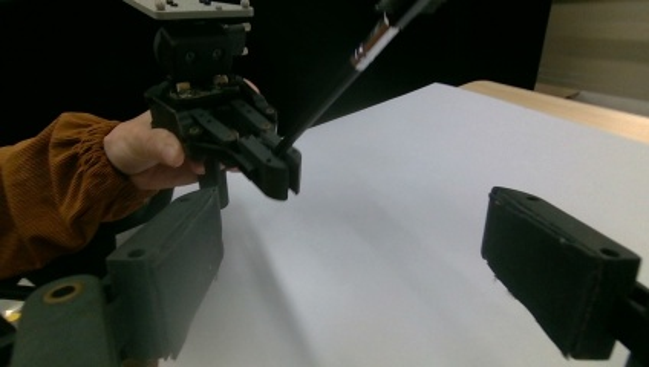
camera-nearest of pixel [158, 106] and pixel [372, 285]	Pixel [158, 106].
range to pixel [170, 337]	68 millimeters.
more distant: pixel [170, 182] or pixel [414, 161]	Pixel [414, 161].
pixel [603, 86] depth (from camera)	1297 millimeters.
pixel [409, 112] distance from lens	528 millimeters.
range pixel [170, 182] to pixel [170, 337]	240 millimeters.
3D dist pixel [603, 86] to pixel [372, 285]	1555 millimeters.
